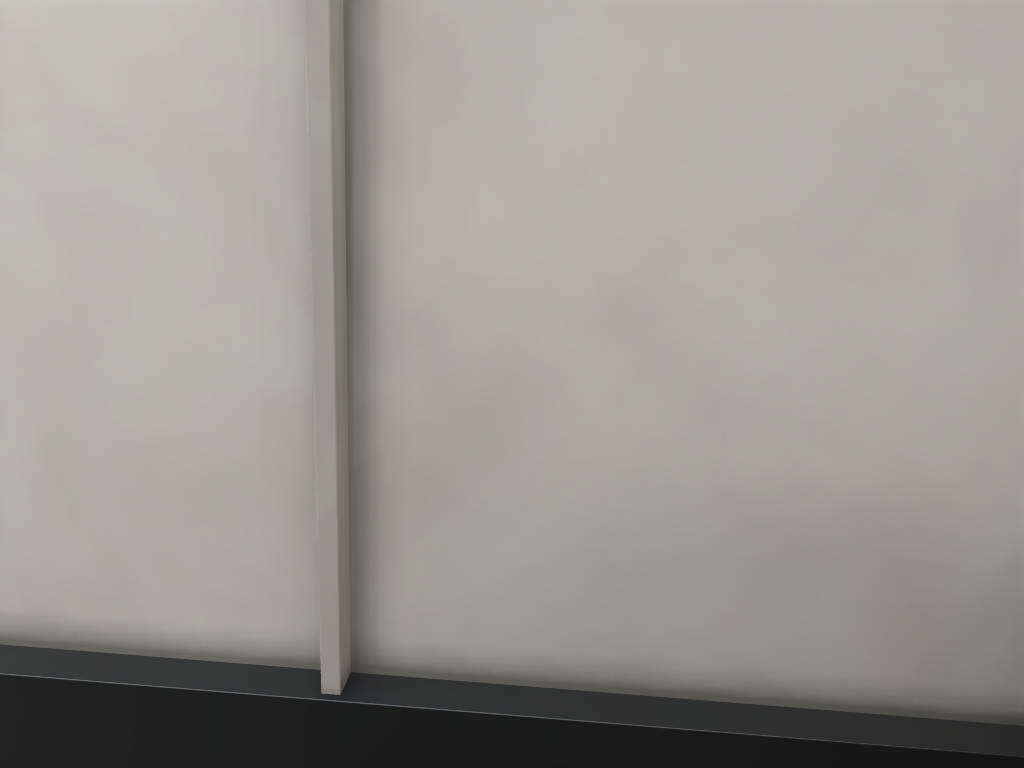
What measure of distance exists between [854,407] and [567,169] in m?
0.412

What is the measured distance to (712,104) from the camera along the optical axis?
0.591 m

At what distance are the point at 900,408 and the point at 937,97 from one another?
319mm

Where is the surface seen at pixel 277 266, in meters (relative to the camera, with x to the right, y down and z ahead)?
(-0.258, -0.130, 0.648)

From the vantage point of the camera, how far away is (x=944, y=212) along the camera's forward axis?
0.605 meters

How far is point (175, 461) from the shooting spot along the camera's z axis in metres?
0.709

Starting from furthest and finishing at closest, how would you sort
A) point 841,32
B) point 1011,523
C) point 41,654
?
point 41,654, point 1011,523, point 841,32

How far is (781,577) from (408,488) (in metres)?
0.461

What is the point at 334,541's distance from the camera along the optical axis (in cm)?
65.7

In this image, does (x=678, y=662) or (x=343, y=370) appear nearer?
(x=343, y=370)

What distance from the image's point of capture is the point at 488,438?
68.4 centimetres

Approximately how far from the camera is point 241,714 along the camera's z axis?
70.6 cm

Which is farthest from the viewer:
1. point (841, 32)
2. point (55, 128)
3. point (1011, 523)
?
point (1011, 523)

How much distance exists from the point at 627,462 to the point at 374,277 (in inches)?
13.98

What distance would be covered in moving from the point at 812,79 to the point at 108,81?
71.7cm

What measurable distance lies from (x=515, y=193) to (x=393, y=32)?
197 millimetres

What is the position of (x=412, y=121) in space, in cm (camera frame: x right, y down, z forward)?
(-10.3, -27.1, 60.7)

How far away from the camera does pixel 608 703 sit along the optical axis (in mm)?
715

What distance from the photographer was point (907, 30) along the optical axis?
1.865 feet

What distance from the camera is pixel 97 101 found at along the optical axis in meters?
0.616

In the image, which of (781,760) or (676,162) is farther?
(781,760)

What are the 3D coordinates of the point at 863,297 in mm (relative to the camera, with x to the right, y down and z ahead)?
(376, -92, 629)

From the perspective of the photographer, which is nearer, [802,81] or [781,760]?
[802,81]
